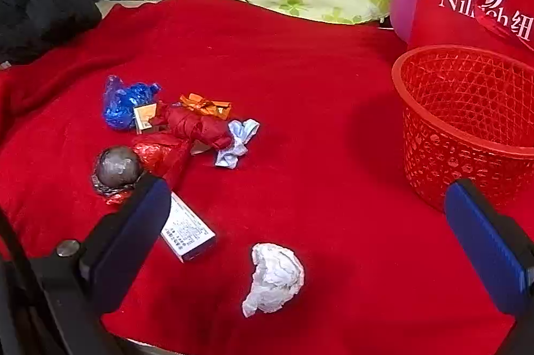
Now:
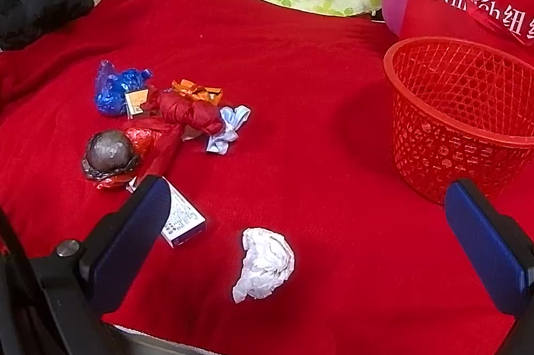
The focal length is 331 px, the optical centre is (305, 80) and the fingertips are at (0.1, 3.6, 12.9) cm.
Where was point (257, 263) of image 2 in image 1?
[266, 278]
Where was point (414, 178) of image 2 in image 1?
[424, 190]
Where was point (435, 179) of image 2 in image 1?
[445, 190]
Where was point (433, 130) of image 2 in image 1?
[442, 141]
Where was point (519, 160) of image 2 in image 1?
[530, 169]
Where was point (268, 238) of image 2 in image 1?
[278, 254]
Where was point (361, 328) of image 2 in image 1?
[372, 340]
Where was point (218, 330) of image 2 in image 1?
[230, 343]
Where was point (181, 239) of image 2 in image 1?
[191, 254]
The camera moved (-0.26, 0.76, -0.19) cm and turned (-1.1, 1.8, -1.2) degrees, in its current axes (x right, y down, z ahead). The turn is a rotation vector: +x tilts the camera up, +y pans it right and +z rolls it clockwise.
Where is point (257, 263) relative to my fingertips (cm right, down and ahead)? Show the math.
Same point in image 1: (266, 278)
Lens distortion: too large to triangulate
Depth ≈ 25.5 cm
Right of the camera ≈ -4.2 cm
Down from the camera ≈ 16.1 cm
Offset = (right, down, depth) − fingertips = (-4.2, 16.1, 25.5) − (0.1, 3.6, 12.9) = (-4.3, 12.5, 12.6) cm
Is that point where the fingertips would close? no
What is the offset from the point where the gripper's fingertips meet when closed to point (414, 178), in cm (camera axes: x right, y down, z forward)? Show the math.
Same point in image 1: (424, 190)
Lens distortion: too large to triangulate
Depth ≈ 35.4 cm
Right of the camera ≈ 12.5 cm
Down from the camera ≈ 11.3 cm
Offset = (right, down, depth) − fingertips = (12.5, 11.3, 35.4) − (0.1, 3.6, 12.9) = (12.4, 7.7, 22.5) cm
Is that point where the fingertips would close? no
